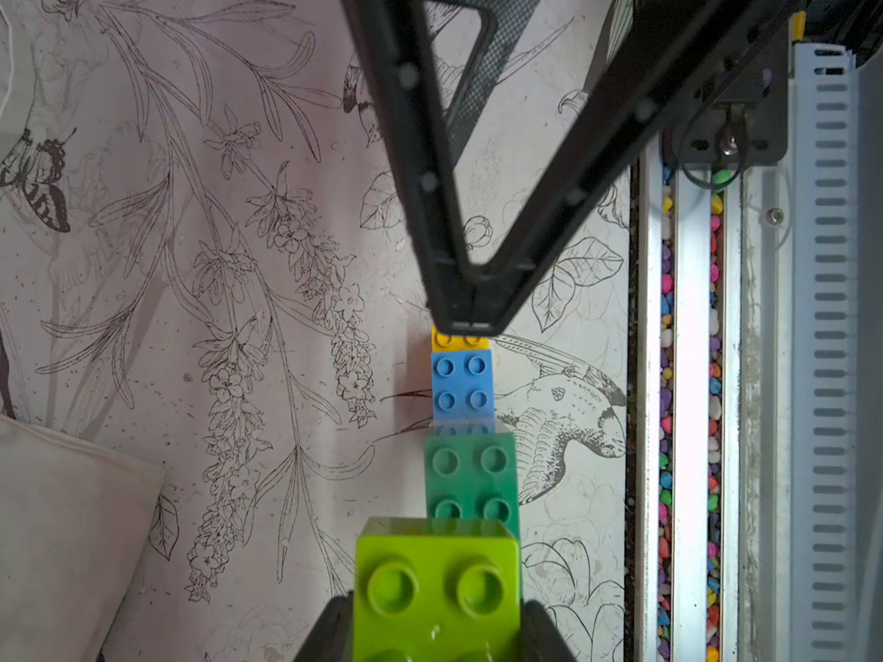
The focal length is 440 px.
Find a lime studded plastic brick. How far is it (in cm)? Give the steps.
Location: (438, 571)
Endpoints: (353, 620), (519, 623)
Apparent span = sqrt((519 - 353)**2 + (623 - 620)**2) = 166 px
True span ~ 3.0 cm
Depth = focal length * true span / apparent span = 440 * 3.0 / 166 = 8.0 cm
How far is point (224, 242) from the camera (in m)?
0.294
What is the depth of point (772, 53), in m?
0.266
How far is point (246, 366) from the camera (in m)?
0.292
